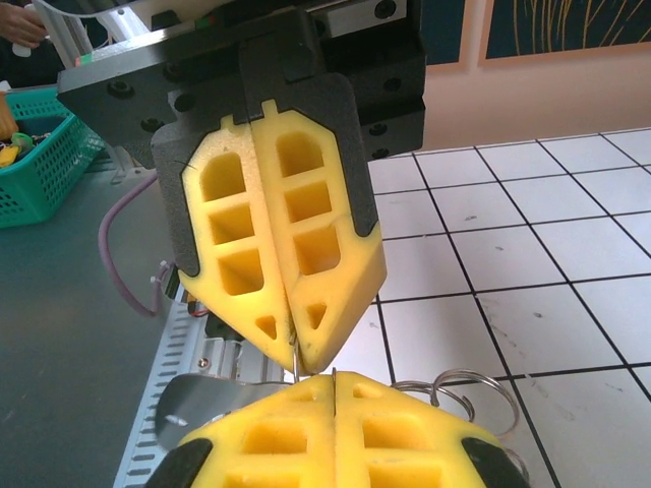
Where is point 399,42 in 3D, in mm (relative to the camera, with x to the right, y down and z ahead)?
(23, -63, 121)

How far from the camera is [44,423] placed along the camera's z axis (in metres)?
0.36

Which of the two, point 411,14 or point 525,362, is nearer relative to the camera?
point 411,14

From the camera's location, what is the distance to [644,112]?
27.25 inches

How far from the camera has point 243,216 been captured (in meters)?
0.10

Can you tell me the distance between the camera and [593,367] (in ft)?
1.12

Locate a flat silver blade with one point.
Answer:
(214, 399)

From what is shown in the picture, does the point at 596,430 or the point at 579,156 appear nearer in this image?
the point at 596,430

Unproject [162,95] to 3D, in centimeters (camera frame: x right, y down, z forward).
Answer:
(-4.5, -4.2, 11.0)

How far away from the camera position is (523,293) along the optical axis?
412 millimetres

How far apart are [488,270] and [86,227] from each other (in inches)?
21.72

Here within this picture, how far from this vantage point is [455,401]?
0.33 m

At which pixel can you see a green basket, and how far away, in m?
(41, 153), 0.556 m

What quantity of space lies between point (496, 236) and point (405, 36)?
407 mm

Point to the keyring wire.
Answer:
(296, 359)

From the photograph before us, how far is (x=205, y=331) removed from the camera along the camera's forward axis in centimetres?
40.6

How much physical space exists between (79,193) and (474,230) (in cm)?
61.6

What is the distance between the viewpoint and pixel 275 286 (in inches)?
3.77

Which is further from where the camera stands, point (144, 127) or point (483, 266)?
point (483, 266)

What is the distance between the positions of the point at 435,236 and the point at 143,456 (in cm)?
37.8
